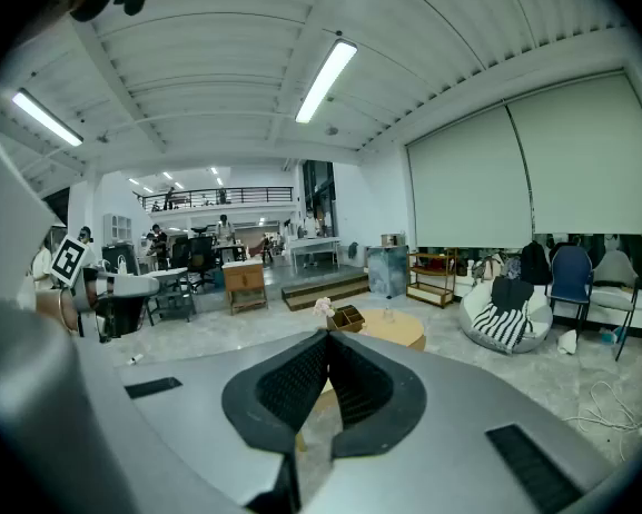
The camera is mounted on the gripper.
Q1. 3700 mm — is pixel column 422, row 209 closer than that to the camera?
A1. yes

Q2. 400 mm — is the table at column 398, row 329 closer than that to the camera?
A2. no

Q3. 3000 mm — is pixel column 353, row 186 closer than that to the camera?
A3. no

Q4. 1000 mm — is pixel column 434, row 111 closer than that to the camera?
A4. no

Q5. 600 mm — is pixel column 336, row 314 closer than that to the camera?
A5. no

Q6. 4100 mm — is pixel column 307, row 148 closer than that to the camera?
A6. yes

